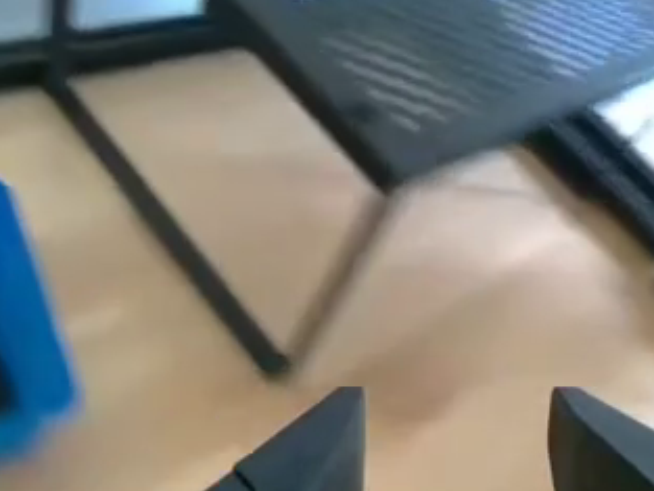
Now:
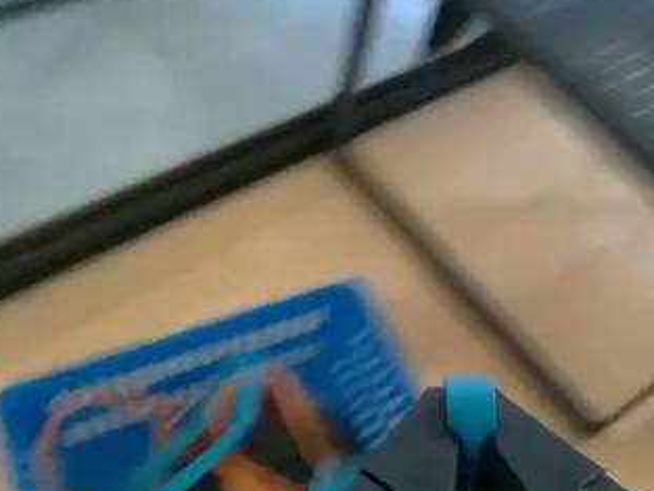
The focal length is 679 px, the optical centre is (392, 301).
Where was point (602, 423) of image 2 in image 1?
[294, 369]
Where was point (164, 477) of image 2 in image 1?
out of view
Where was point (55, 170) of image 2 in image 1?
out of view
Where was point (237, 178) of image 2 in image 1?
out of view
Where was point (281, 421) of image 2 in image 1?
out of view
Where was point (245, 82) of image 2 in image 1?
hidden
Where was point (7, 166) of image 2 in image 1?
out of view
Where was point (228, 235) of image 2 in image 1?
out of view
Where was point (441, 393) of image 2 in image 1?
on the gripper
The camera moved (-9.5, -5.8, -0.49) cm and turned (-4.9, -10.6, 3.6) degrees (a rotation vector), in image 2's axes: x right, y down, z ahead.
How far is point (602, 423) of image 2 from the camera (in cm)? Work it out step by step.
Same point in image 1: (294, 369)
Lens distortion: small
Without the rotation = (294, 369) rotated by (4.9, 10.6, -3.6) degrees = (423, 312)
Disparity in x = 423 − 602 = -179 px
Pixels from centre = 423 − 392 = 31 px
Depth = (focal length × move right − pixels from centre × move ahead) ÷ disparity = (679 × (-9.5) − 31 × (-0.49)) ÷ (-179) = (-6450.5 − (-15.19)) ÷ (-179) = -6435.31 ÷ (-179) = 36.0 cm
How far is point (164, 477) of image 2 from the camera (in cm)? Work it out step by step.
Same point in image 1: out of view, so can't triangulate
Depth ≈ 25.7 cm
